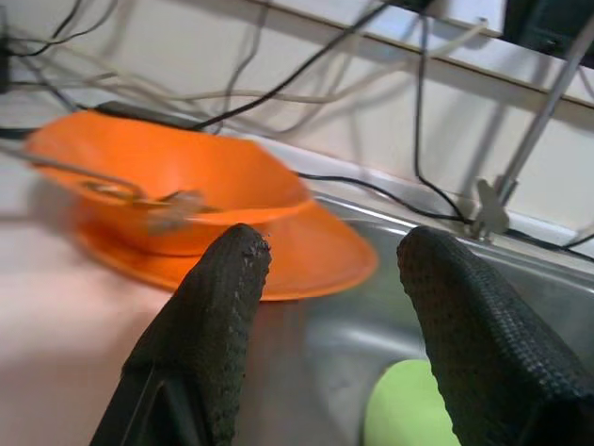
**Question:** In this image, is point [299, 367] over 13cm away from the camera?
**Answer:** Yes

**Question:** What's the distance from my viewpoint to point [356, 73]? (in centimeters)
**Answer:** 51cm

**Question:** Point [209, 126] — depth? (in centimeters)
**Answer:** 53cm

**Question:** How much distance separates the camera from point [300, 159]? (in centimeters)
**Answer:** 55cm

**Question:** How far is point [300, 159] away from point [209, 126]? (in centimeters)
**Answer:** 14cm

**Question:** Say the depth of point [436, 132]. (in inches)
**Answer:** 21in

